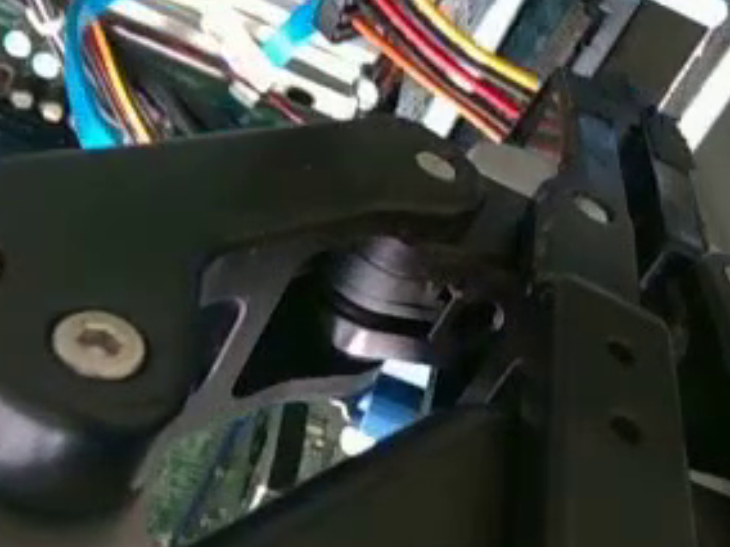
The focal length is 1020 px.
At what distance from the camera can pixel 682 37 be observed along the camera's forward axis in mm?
163

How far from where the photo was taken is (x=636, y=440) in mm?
81

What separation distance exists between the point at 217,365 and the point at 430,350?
0.02 metres

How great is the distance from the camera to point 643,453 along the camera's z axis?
79 mm

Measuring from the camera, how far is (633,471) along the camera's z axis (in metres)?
0.08

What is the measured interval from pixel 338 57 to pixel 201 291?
0.24 m

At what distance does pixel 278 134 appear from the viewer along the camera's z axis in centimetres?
10.5

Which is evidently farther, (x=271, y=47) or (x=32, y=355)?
(x=271, y=47)

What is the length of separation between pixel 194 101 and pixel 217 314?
0.20 meters

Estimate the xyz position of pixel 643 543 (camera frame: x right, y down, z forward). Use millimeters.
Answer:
(20, 19, 71)

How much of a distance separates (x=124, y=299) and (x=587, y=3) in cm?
11.0

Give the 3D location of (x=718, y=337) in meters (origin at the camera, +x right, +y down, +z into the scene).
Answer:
(0.039, 0.007, 0.110)

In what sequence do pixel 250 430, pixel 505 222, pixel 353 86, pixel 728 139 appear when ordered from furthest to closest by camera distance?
1. pixel 250 430
2. pixel 353 86
3. pixel 728 139
4. pixel 505 222

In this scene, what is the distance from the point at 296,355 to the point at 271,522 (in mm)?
38

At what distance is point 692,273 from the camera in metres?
0.12

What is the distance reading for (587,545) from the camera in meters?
0.07

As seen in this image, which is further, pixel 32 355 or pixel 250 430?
pixel 250 430

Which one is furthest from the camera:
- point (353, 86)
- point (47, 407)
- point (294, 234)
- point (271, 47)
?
point (353, 86)

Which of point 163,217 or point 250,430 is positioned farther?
point 250,430

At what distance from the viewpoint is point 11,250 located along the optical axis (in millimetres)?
79

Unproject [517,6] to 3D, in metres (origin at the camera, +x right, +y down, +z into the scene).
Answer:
(0.026, -0.046, 0.170)

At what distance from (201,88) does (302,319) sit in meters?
0.18

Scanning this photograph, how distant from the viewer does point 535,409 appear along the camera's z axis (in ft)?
0.27
